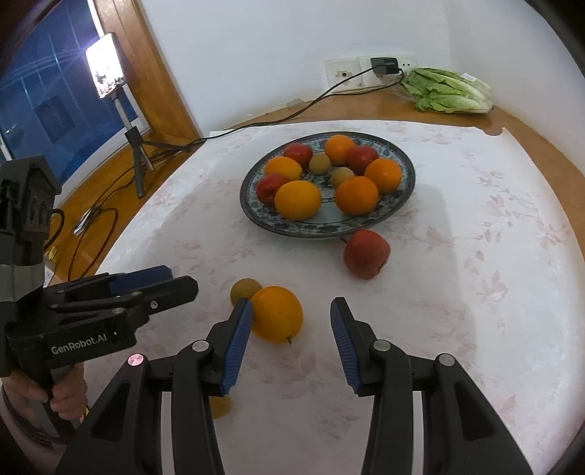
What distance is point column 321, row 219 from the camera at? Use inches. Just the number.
7.5
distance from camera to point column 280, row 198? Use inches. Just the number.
7.2
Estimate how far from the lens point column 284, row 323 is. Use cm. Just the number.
11.6
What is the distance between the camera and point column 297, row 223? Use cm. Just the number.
19.3
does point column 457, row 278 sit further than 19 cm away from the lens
nope
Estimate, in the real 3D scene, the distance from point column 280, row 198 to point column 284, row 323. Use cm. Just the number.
10.4
